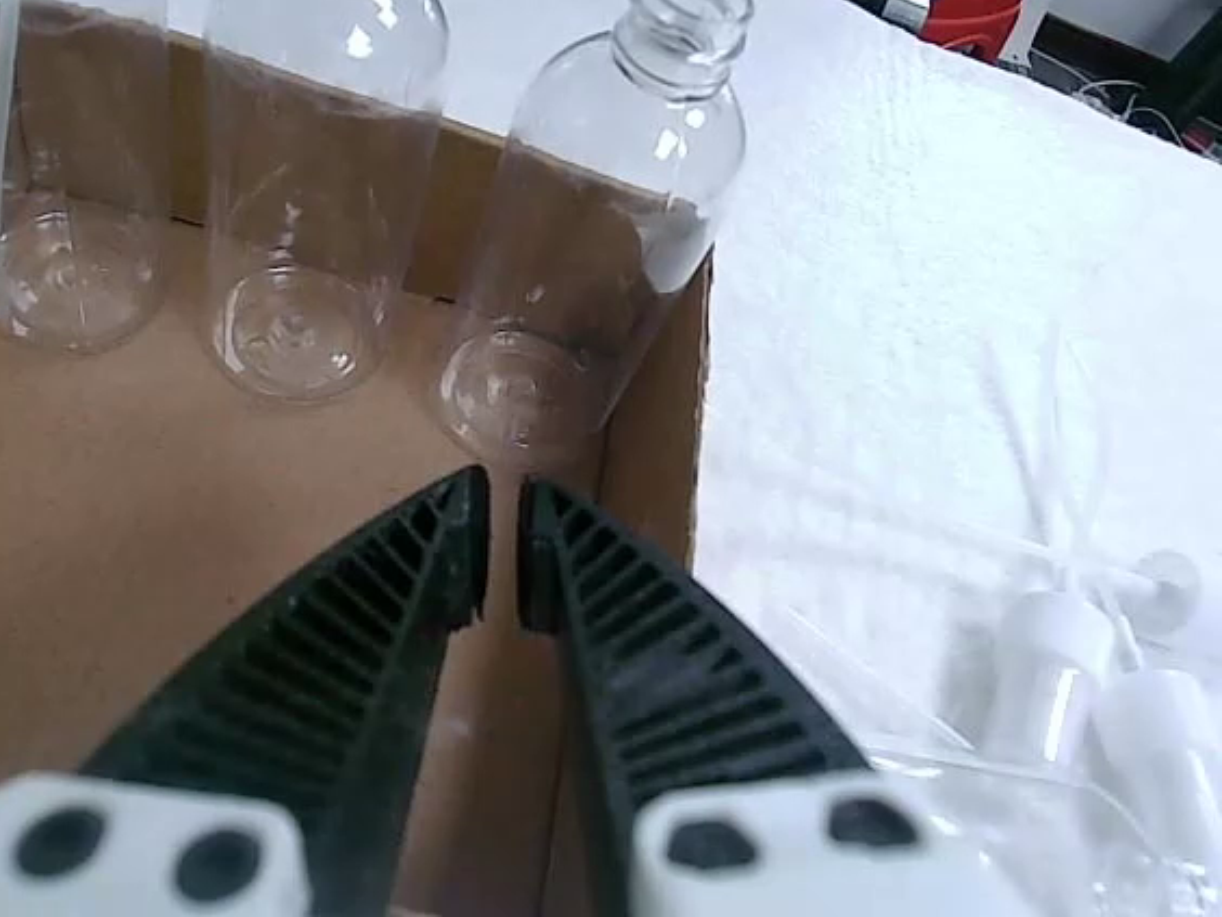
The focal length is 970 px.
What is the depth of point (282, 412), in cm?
22.9
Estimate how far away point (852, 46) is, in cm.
43.6
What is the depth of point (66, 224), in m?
0.201
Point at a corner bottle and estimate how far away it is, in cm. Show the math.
Position in the image: (583, 224)
Endpoints: (494, 177), (712, 244)
Size in pixels = √((712 − 494)² + (244 − 177)²) = 228 px
Real size ≈ 4.4 cm
Distance = focal length × real size ÷ size in pixels = 970 × 4.4 ÷ 228 = 18.7 cm
